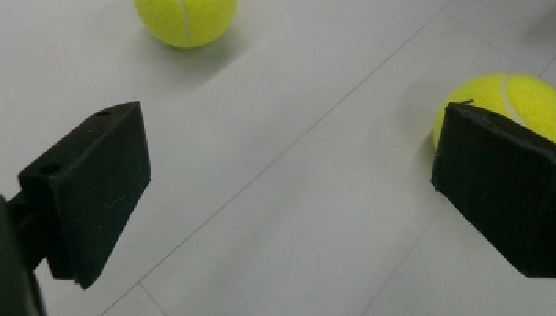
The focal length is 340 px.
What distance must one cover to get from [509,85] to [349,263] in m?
0.126

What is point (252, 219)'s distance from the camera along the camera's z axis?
192 millimetres

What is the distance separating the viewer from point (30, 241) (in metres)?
0.063

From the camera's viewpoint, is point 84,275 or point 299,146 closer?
point 84,275

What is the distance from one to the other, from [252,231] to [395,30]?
19.7 cm

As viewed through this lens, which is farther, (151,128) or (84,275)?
(151,128)

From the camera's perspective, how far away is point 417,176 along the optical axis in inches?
8.63

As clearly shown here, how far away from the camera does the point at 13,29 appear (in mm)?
227

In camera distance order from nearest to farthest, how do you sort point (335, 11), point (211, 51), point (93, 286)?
point (93, 286), point (211, 51), point (335, 11)

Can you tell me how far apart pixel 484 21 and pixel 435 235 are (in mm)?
203

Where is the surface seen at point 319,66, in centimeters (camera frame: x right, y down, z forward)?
(3.0, -6.6, 24.6)

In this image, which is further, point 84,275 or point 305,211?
point 305,211

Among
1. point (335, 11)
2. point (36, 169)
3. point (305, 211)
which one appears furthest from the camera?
point (335, 11)

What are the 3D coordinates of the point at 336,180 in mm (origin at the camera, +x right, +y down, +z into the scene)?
(36, 13, 210)

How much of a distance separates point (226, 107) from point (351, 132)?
0.272ft

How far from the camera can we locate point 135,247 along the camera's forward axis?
0.581 feet

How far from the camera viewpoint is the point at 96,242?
0.239ft

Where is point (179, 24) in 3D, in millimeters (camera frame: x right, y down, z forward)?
(-58, -79, 198)

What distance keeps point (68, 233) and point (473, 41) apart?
12.35 inches

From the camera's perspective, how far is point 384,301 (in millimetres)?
184

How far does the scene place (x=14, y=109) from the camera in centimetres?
20.2

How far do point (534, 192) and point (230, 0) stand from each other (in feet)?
0.628

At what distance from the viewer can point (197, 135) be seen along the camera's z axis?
20.9 centimetres
